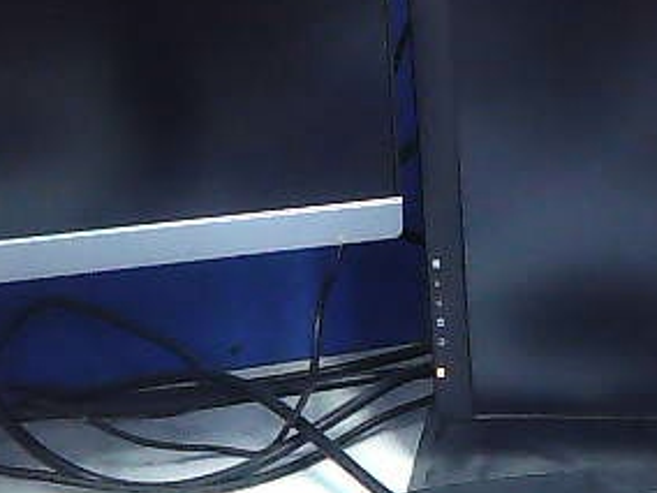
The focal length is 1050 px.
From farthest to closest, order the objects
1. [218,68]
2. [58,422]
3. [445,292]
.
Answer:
[58,422]
[445,292]
[218,68]

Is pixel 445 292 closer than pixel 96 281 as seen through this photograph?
Yes

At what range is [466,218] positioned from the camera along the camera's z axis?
0.434 meters

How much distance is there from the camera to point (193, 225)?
40.8cm

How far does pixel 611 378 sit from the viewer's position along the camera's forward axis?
1.494 ft

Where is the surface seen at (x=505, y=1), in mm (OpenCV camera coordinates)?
(67, -93, 399)

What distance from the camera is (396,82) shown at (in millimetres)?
420

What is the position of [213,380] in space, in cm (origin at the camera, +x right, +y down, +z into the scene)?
(-6.0, 7.1, 55.8)

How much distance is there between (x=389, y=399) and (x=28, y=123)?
0.829 ft

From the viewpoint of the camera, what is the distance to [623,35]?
399 mm

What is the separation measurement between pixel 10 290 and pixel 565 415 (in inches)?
11.42

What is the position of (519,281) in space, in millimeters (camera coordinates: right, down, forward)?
(81, 15, 443)

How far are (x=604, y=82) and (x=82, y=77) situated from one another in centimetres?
19.8

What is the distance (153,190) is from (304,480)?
0.171 m

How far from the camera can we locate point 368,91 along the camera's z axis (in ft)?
1.337

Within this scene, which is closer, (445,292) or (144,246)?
(144,246)

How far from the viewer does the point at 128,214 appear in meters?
0.406

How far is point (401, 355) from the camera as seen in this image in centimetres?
57.7

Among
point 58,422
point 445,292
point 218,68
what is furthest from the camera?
point 58,422

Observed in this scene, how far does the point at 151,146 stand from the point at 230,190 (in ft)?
0.112

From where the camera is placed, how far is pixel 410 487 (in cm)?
48.1

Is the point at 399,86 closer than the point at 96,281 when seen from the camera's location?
Yes
